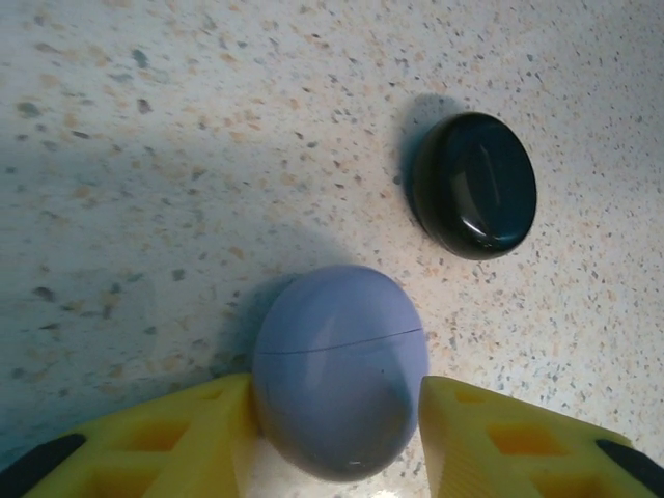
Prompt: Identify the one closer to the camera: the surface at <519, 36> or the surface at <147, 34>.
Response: the surface at <147, 34>

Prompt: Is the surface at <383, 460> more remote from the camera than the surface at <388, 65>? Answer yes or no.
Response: no

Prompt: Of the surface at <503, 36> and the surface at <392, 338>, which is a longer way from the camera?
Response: the surface at <503, 36>

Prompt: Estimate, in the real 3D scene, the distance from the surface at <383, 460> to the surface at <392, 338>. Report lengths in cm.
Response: ~2.7 cm

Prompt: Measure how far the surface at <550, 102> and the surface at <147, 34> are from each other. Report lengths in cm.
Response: ~17.6 cm

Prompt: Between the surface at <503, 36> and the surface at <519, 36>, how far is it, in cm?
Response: ~1.3 cm

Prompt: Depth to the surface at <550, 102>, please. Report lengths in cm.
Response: ~19.0 cm

